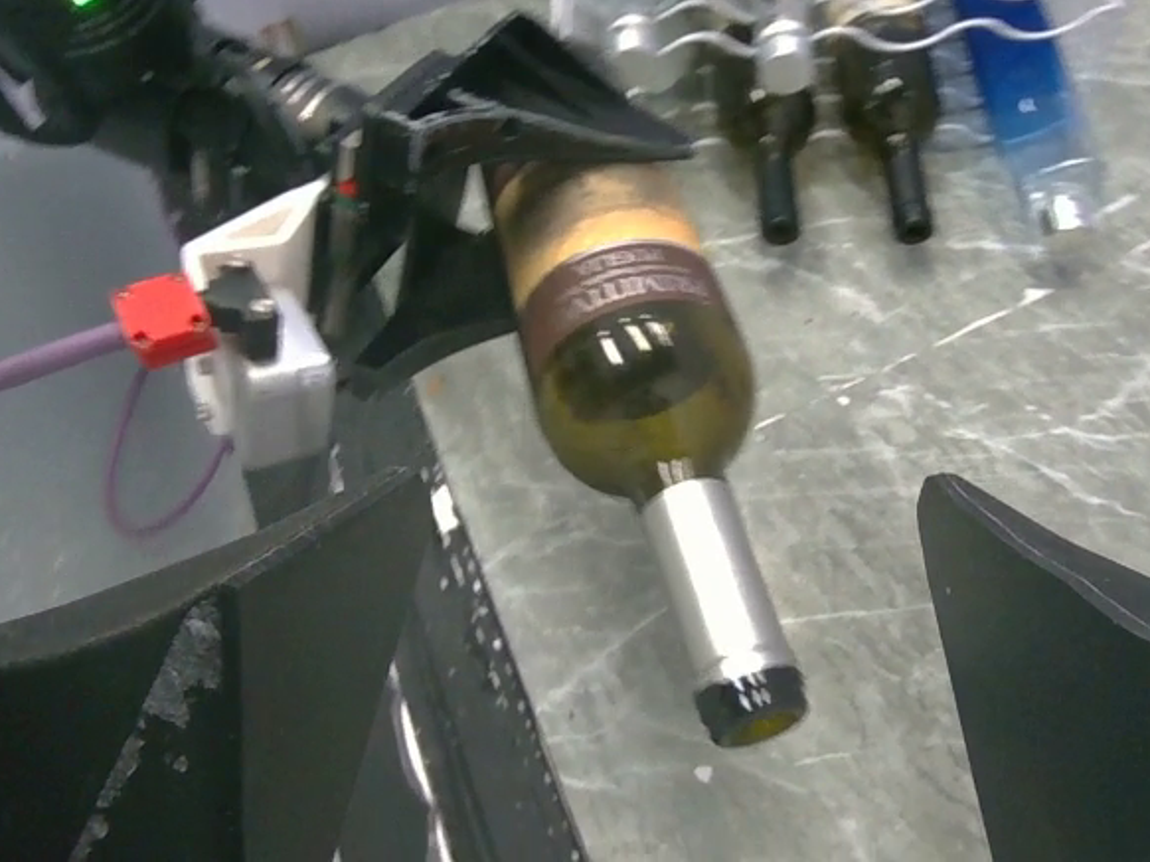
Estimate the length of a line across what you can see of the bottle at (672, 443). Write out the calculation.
Real span ≈ 5.9 cm
Endpoints: (566, 467), (749, 426)
Span in the image = √((749 - 566)² + (467 - 426)²) = 188 px
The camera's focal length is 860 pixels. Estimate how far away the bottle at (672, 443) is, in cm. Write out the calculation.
Distance from the camera = focal length × real span / span in the image = 860 × 5.9 / 188 = 27.0 cm
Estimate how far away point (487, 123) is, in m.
0.27
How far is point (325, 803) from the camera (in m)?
0.11
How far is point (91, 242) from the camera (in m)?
0.67
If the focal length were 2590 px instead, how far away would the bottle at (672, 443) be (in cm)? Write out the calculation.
Distance from the camera = focal length × real span / span in the image = 2590 × 5.9 / 188 = 81.3 cm
